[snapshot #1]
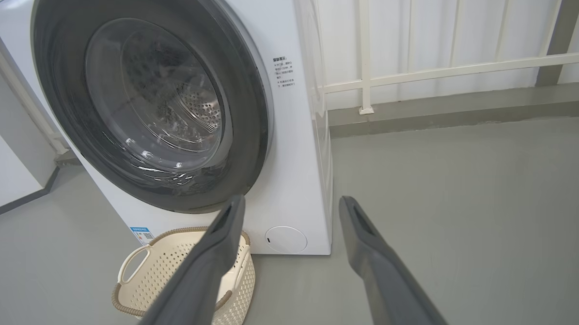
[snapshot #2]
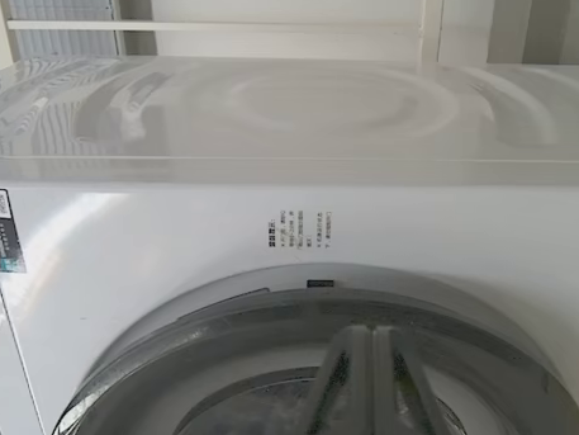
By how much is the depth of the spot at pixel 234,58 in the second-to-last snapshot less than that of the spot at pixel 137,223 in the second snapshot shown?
7 centimeters.

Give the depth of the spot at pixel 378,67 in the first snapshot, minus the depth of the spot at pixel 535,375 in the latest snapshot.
75 centimeters.

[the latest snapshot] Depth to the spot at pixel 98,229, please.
Approximately 41 centimeters.

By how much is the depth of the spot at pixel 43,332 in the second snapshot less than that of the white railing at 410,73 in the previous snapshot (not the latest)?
68 centimeters.

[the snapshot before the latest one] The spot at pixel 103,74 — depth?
Approximately 46 centimeters.

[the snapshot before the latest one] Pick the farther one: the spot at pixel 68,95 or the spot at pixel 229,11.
The spot at pixel 68,95.

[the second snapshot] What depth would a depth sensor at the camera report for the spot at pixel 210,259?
Approximately 41 centimeters.

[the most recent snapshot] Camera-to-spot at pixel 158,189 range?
Approximately 40 centimeters.

